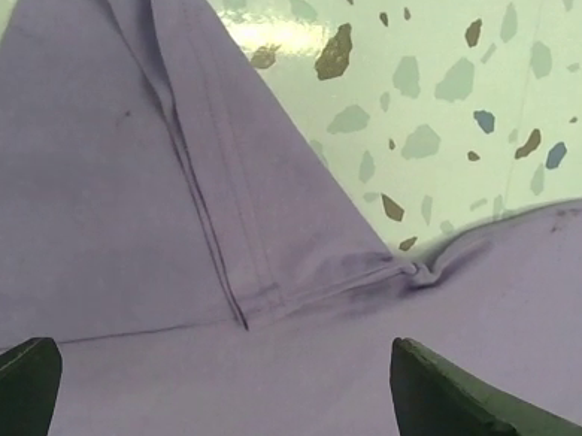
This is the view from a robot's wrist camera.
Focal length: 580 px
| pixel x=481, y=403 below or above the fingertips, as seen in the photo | below |
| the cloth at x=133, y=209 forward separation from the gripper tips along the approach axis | 3.4 in |
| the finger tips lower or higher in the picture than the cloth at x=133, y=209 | lower |
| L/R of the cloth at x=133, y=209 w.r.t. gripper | left |
